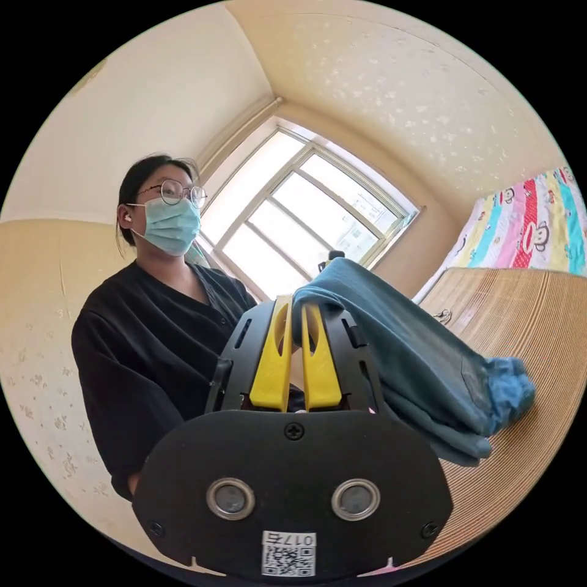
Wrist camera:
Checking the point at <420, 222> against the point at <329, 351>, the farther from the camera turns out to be the point at <420, 222>.
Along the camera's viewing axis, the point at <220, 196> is 2.01 m out.
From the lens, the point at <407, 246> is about 1.36 m away.
